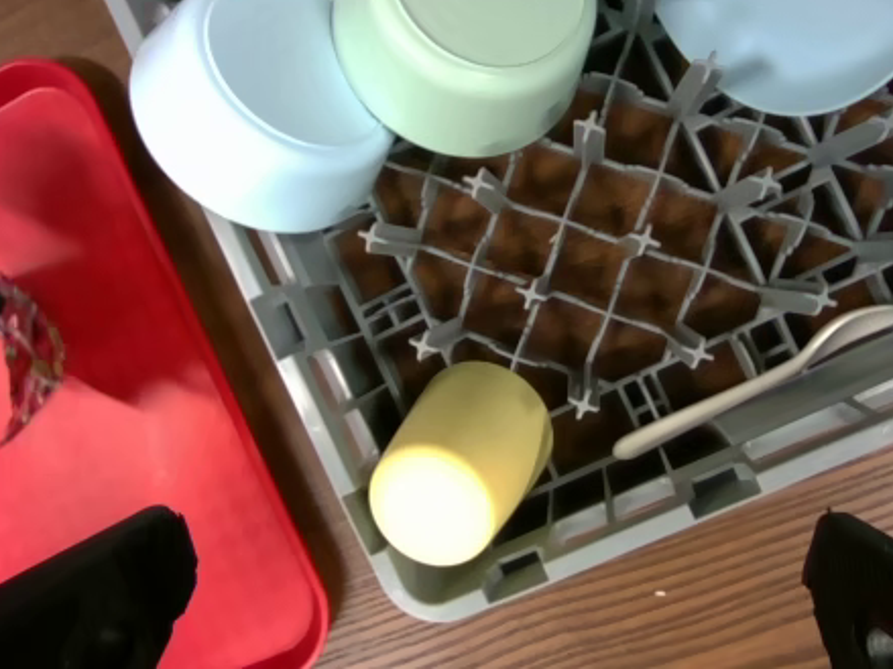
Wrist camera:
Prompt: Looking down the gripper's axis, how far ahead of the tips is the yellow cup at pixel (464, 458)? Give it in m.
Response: around 0.147 meters

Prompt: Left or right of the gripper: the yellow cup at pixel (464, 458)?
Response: left

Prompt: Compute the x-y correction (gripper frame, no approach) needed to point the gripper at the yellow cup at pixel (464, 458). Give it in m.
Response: 0.014 meters left, 0.099 meters down

